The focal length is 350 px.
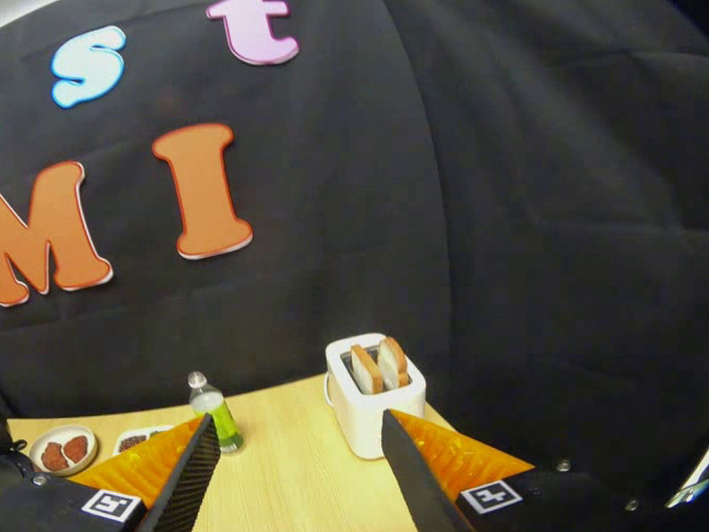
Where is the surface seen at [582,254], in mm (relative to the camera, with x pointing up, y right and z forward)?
(27, 467, 573)

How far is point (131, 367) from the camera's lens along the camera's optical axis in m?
0.653

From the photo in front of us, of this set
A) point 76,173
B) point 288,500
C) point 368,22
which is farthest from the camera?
point 368,22

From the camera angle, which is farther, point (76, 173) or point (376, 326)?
point (376, 326)

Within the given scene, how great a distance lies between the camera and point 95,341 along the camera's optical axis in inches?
23.83

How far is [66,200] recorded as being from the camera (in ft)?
1.676

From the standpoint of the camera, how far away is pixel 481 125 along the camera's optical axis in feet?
2.217

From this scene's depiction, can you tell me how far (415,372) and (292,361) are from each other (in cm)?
41.0

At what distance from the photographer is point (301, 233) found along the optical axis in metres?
0.734

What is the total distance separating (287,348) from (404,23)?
41.10 inches

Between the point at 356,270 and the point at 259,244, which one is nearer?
the point at 259,244

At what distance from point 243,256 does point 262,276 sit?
67 mm

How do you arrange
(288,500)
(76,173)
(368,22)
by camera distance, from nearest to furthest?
(288,500)
(76,173)
(368,22)

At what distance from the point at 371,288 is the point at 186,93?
670 mm

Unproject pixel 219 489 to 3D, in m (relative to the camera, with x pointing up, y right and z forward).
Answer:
(-0.442, -0.209, 0.429)

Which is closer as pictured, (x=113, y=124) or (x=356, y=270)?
(x=113, y=124)

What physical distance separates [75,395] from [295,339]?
64.3 cm

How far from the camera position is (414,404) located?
17.96 inches

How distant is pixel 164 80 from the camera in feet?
1.754

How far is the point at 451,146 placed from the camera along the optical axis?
2.519ft

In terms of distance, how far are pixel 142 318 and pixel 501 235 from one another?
84.6cm

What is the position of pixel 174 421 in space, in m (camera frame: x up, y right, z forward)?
(-0.418, -0.401, 0.625)

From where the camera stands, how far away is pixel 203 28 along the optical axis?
0.529m
